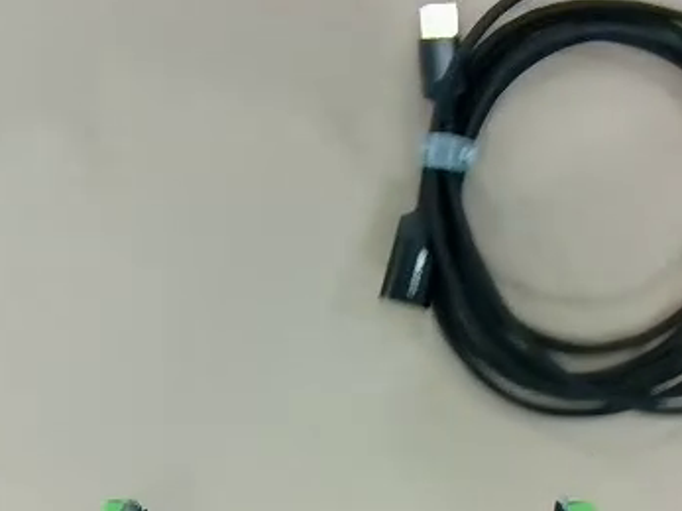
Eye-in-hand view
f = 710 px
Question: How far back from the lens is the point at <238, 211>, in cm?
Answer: The camera is 26.1cm from the point at <238, 211>.

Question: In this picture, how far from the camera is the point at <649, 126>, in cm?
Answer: Close to 24.6cm.

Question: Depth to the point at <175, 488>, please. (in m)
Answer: I'd say 0.279m.

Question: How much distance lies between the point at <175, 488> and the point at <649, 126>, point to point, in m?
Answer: Approximately 0.237m.

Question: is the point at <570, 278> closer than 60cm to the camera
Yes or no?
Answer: Yes.

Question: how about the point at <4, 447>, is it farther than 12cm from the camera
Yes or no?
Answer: Yes.

